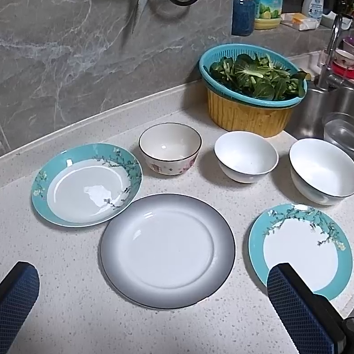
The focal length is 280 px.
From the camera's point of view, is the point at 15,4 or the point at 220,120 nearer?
the point at 15,4

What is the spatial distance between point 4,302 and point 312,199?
0.53 meters

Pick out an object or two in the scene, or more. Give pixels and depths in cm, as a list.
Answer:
- grey-rimmed plate (168, 251): 43.1 cm

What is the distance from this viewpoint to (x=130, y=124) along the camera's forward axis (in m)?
0.66

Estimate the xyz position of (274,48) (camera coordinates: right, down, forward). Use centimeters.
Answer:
(35.0, -45.2, 85.8)

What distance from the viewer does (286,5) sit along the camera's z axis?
88.0 cm

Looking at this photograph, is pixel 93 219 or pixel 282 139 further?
pixel 282 139

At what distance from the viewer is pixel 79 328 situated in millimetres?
335

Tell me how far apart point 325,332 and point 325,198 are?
1.525 ft

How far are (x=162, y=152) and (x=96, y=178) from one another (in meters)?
0.15

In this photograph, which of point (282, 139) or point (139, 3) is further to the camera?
point (282, 139)

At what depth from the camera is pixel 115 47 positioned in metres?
0.53

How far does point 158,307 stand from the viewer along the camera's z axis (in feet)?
1.18

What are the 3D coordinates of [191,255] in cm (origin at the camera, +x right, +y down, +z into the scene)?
(2.5, 12.3, 42.6)

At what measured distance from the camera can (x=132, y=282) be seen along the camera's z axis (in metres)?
0.39

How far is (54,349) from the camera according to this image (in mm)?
308

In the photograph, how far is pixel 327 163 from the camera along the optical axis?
560 millimetres

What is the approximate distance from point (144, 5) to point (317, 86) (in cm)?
79.0
